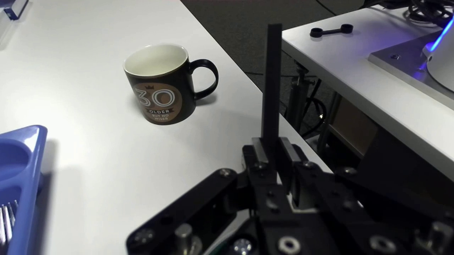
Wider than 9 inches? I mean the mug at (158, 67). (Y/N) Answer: N
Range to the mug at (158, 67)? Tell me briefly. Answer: Close to 14.9 inches.
